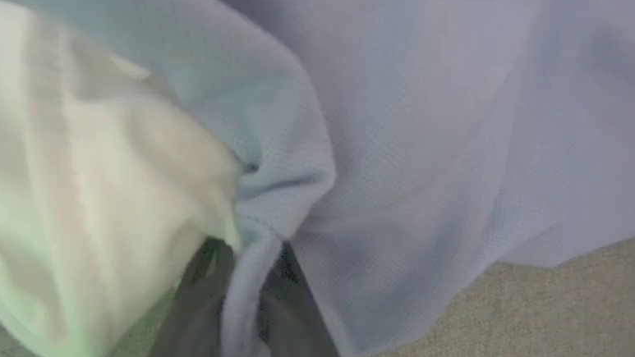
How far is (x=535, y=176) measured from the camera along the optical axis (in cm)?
14.2

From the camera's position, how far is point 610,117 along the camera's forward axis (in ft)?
0.530

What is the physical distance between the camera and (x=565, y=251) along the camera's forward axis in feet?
0.518

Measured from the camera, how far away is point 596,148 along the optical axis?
15.8 centimetres

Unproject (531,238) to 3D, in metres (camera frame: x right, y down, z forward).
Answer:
(0.069, 0.020, 0.143)

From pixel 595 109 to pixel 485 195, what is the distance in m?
0.068

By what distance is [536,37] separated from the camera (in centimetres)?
13.5

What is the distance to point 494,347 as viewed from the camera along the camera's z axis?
0.147 m

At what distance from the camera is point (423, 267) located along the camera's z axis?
118mm

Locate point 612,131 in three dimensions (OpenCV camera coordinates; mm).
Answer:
(108, -18, 162)

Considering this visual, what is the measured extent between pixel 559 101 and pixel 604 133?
27 millimetres

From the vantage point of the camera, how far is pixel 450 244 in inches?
4.72

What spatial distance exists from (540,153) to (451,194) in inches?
1.78

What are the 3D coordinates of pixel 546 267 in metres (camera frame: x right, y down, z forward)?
(0.082, 0.032, 0.159)

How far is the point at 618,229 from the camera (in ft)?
0.557

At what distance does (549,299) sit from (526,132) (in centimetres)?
6.6
